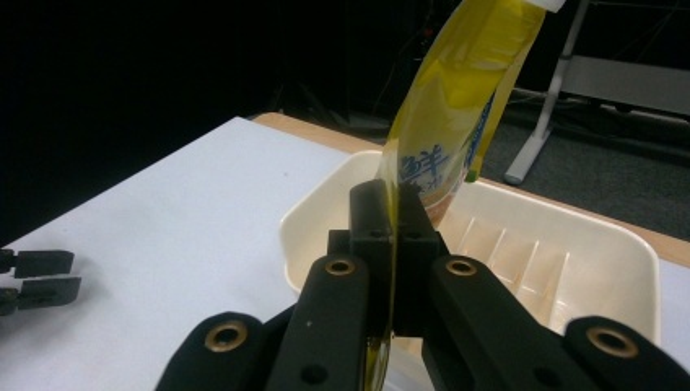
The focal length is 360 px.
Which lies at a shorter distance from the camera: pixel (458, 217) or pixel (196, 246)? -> pixel (458, 217)
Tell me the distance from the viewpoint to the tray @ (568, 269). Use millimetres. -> 275
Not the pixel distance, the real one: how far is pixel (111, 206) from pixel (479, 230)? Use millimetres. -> 424
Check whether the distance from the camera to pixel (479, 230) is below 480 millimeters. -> Yes.
